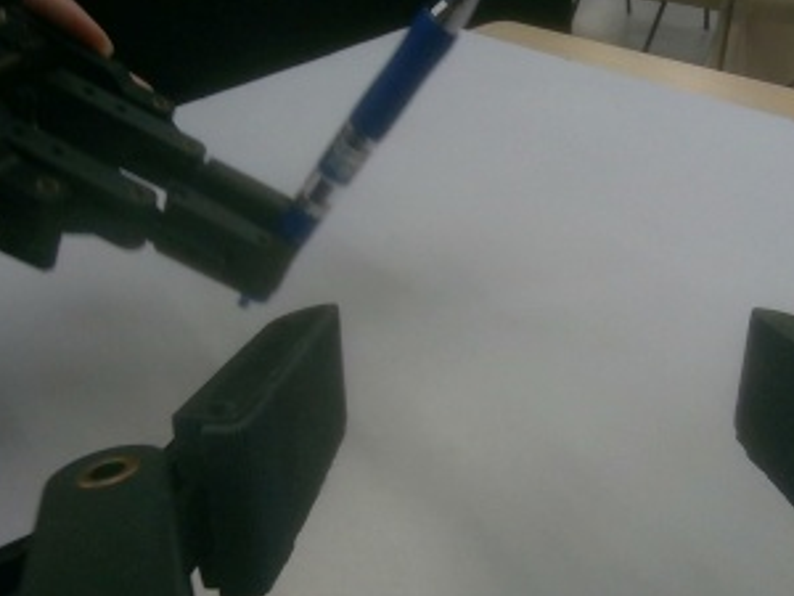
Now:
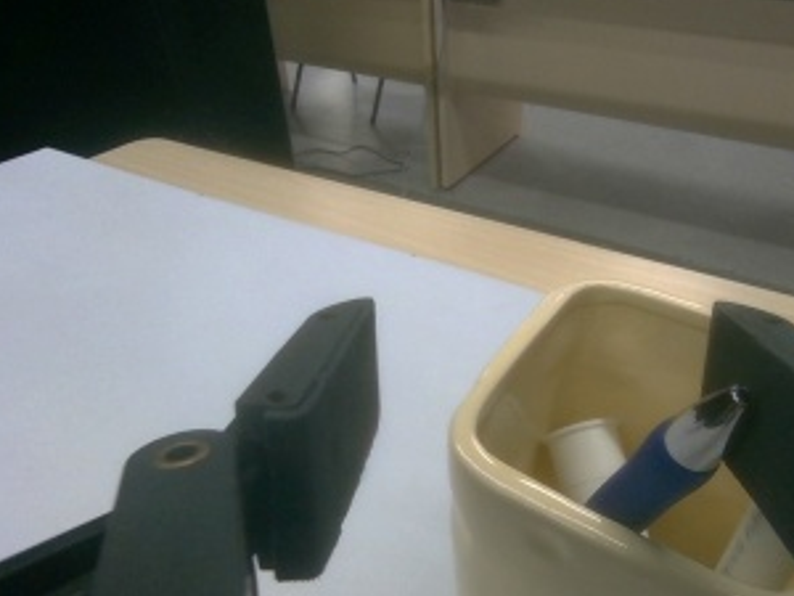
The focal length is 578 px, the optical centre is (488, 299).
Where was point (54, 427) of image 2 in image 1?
[498, 212]
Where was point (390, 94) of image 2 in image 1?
[667, 25]
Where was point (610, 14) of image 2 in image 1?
out of view
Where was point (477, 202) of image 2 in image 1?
hidden
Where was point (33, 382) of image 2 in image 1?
[472, 180]
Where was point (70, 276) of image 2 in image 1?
[479, 111]
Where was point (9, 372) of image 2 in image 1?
[453, 171]
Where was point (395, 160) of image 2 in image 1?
hidden
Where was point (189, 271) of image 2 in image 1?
[578, 116]
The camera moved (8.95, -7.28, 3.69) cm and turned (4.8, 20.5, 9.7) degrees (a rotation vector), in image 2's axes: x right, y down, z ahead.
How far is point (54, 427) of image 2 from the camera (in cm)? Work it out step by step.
In image 1: (498, 212)
Lens distortion: small
With the camera's turn undone = (498, 212) rotated by (-4.8, -20.5, -9.7) degrees = (273, 275)
Shift in x = 273 − 54 = 219 px
Pixels from centre = 273 − 488 = -215 px
Depth = (focal length × move right − pixels from centre × move ahead) / shift = (578 × 8.95 − (-215) × 3.69) / 219 = (5173.1 − (-793.35)) / 219 = 5966.45 / 219 = 27.2 cm
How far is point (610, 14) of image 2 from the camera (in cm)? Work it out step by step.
In image 1: out of view, so can't triangulate
Depth ≈ 141.0 cm
